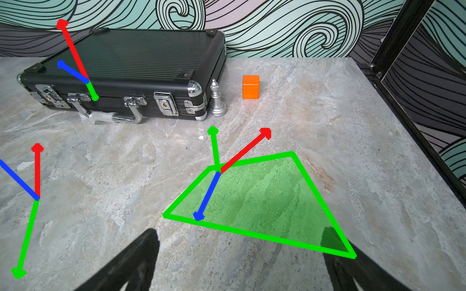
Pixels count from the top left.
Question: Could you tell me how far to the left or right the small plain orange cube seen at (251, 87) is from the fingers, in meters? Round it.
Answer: For the small plain orange cube seen at (251, 87): 0.02 meters right.

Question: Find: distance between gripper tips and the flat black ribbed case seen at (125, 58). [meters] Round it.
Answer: Around 0.33 meters to the flat black ribbed case seen at (125, 58).

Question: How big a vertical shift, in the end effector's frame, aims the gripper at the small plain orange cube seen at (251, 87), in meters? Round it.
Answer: Moving 0.04 meters up aligns it.

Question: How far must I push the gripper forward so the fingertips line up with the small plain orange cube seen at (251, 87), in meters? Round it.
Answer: Something like 0.24 meters.

